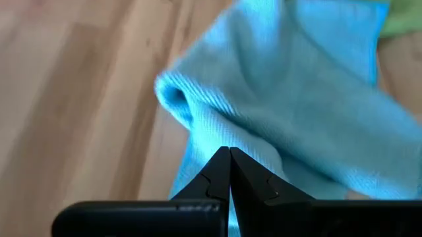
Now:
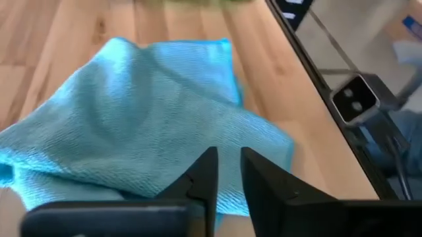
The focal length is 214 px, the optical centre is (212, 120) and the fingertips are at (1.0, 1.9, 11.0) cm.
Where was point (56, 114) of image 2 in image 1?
[214, 56]
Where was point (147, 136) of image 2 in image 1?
[288, 96]
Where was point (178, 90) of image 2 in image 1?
[315, 56]
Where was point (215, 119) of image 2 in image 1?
[349, 93]
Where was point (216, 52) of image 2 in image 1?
[366, 19]
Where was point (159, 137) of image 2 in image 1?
[298, 99]
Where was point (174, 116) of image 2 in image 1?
[311, 81]
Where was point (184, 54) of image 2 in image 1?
[327, 17]
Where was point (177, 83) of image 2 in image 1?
[313, 48]
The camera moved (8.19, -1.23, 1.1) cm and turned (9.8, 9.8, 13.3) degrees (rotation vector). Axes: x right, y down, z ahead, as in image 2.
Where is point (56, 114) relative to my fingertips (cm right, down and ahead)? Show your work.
Same point in image 1: (214, 56)
Lens distortion: small
With the camera's turn undone = (214, 56) rotated by (-9.8, -9.8, -13.3) degrees = (167, 99)
Parallax in x = 167 - 56 = 111 px
Pixels from centre = 167 - 212 = -45 px
Depth = (focal length · move right - pixels from centre · move ahead) / parallax = (214 · 8.19 - (-45) · 1.1) / 111 = (1752.66 - (-49.5)) / 111 = 1802.16 / 111 = 16.2 cm
Right of the camera ≈ -12.0 cm
Down from the camera ≈ -0.4 cm
Offset = (right, down, depth) - fingertips = (-12.0, -0.4, 16.2) - (1.0, 1.9, 11.0) = (-13.0, -2.3, 5.2) cm
Is that point where the fingertips would close? no
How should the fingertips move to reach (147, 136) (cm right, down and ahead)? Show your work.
Same point in image 1: (288, 96)
Lens distortion: small
With the camera's turn undone = (288, 96) rotated by (-9.8, -9.8, -13.3) degrees = (246, 121)
Parallax in x = 246 - 147 = 99 px
Pixels from centre = 246 - 212 = 34 px
Depth = (focal length · move right - pixels from centre · move ahead) / parallax = (214 · 8.19 - 34 · 1.1) / 99 = (1752.66 - 37.4) / 99 = 1715.26 / 99 = 17.3 cm
Right of the camera = (x - centre x) · depth / focal length = (147 - 212) · 17.3 / 214 = -5.3 cm
Down from the camera = (y - centre y) · depth / focal length = (136 - 120) · 17.3 / 214 = 1.3 cm
Offset = (right, down, depth) - fingertips = (-5.3, 1.3, 17.3) - (1.0, 1.9, 11.0) = (-6.3, -0.6, 6.3) cm
Is that point where the fingertips would close? no
